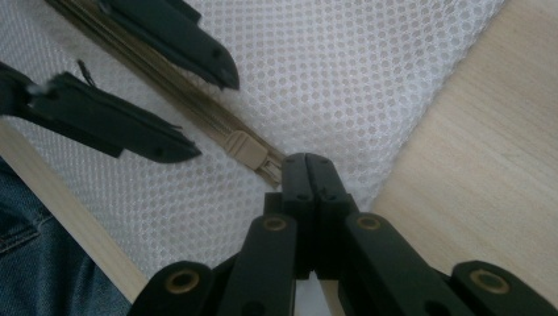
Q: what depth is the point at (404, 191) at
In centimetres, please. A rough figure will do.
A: 11 centimetres or so.
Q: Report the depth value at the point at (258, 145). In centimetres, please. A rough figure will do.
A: Approximately 11 centimetres.
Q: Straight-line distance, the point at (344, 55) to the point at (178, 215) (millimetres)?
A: Best guess: 94 millimetres.
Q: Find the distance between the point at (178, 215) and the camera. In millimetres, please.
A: Roughly 119 millimetres.
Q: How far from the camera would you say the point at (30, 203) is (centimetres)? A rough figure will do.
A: I'd estimate 20 centimetres.
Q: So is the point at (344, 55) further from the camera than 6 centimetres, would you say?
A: Yes
